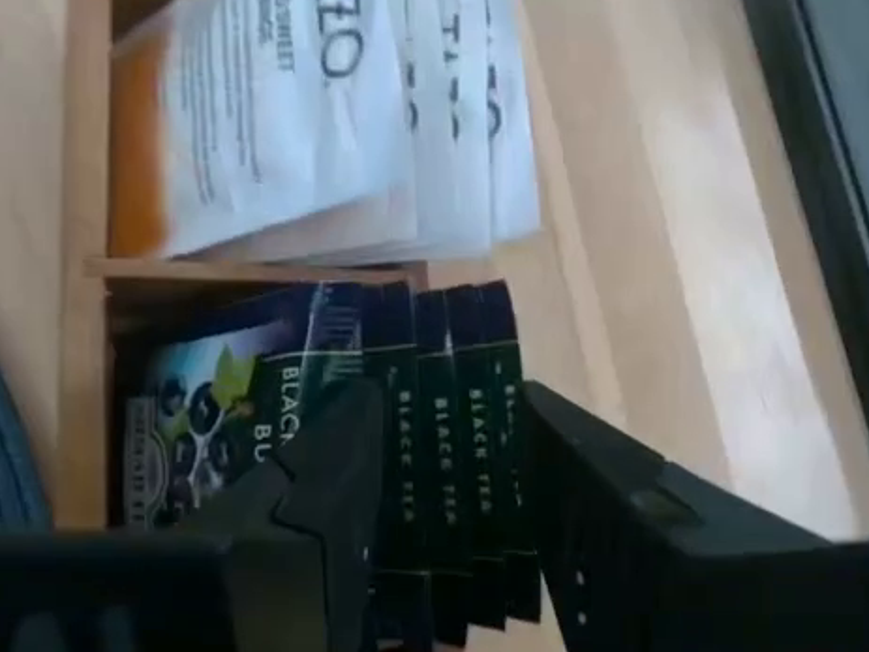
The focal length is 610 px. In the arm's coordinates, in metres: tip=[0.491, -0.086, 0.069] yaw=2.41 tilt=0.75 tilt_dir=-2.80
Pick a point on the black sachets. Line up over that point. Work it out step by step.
Black sachets: at (460, 476)
Where the gripper would land: (423, 426)
Error right in the image ≈ 0.007 m
Error up in the image ≈ -0.010 m
Image right, in the arm's axes = (cos(yaw), sin(yaw)) = (cos(2.41), sin(2.41)) = (-0.744, 0.668)
Image up, in the arm's axes = (-sin(yaw), cos(yaw)) = (-0.668, -0.744)
Move = error right × image right + error up × image up = 0.007 × (-0.744, 0.668) + (-0.010) × (-0.668, -0.744) = (0.001, 0.012) m
Goal = tip + move = (0.491, -0.086) + (0.001, 0.012) = (0.492, -0.074) m
Distance to move = √(0.001² + 0.012²) = 0.012 m
Lined up before the move (within 0.02 m)? 0.012 < 0.02, so yes
